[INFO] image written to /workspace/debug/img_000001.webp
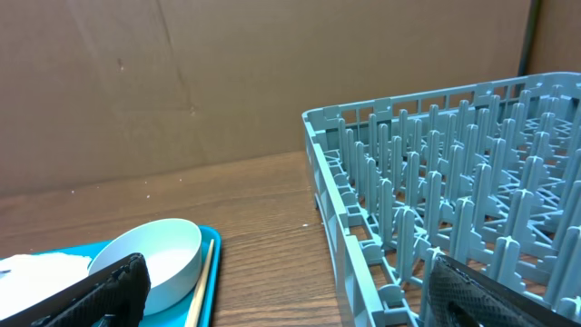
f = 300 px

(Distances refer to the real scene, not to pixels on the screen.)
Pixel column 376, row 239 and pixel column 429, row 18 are 439 millimetres apart.
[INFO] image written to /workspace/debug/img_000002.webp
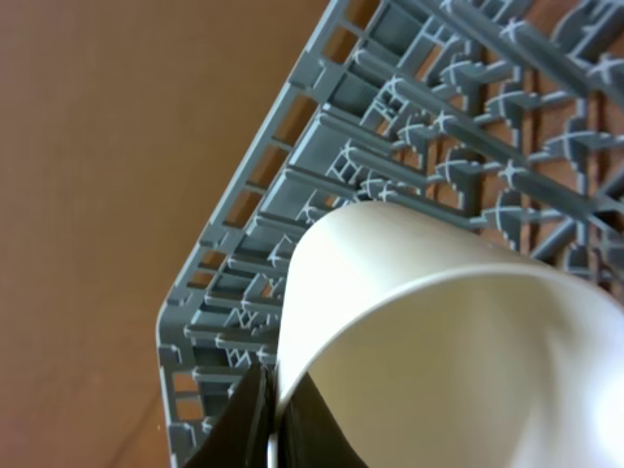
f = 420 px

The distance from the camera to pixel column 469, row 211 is 305 millimetres.
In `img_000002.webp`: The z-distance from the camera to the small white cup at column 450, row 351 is 137 millimetres.
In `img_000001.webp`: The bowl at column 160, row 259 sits 369 millimetres from the camera.
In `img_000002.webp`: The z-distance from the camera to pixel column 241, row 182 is 410 millimetres.
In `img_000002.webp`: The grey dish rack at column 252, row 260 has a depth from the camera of 477 millimetres.
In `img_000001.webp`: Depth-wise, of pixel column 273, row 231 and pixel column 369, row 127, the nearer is pixel column 273, row 231.
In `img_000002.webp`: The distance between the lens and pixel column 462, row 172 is 306 millimetres.
